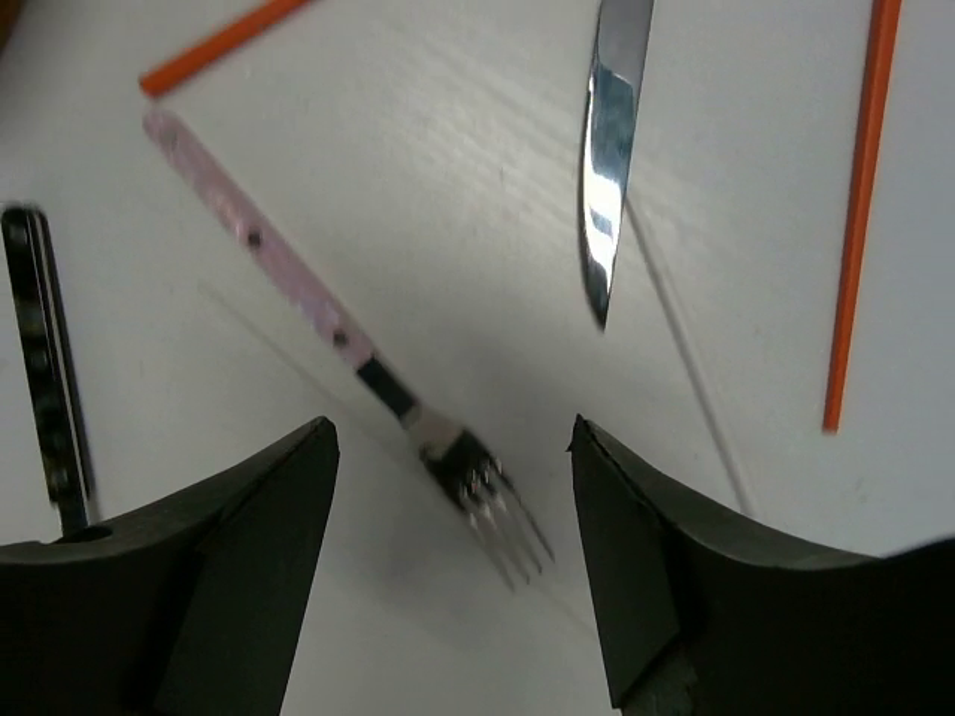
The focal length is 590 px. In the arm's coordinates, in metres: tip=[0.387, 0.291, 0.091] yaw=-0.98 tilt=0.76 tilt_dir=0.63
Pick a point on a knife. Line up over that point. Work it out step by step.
Knife: at (612, 148)
Where the gripper would land: (470, 386)
Gap right in the picture ≈ 0.050 m
Gap up in the picture ≈ 0.086 m
Picture right, in the arm's axes = (cos(yaw), sin(yaw)) = (cos(-0.98), sin(-0.98)) = (0.557, -0.830)
Picture up, in the arm's axes = (-sin(yaw), cos(yaw)) = (0.830, 0.557)
Move = gap right × picture right + gap up × picture up = 0.050 × (0.557, -0.830) + 0.086 × (0.830, 0.557) = (0.099, 0.006) m
Goal = tip + move = (0.387, 0.291) + (0.099, 0.006) = (0.486, 0.297) m
Length of the move = √(0.099² + 0.006²) = 0.099 m
Lined up already (within 0.02 m)? 0.099 ≥ 0.02, so no
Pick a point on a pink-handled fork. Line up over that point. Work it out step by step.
Pink-handled fork: at (343, 336)
Where the gripper would land: (470, 386)
Gap right in the picture ≈ -0.047 m
Gap up in the picture ≈ 0.018 m
Picture right, in the arm's axes = (cos(yaw), sin(yaw)) = (cos(-0.98), sin(-0.98)) = (0.557, -0.830)
Picture up, in the arm's axes = (-sin(yaw), cos(yaw)) = (0.830, 0.557)
Move = gap right × picture right + gap up × picture up = -0.047 × (0.557, -0.830) + 0.018 × (0.830, 0.557) = (-0.011, 0.049) m
Goal = tip + move = (0.387, 0.291) + (-0.011, 0.049) = (0.376, 0.340) m
Length of the move = √((-0.011)² + 0.049²) = 0.050 m
Lined up already (within 0.02 m)? 0.050 ≥ 0.02, so no
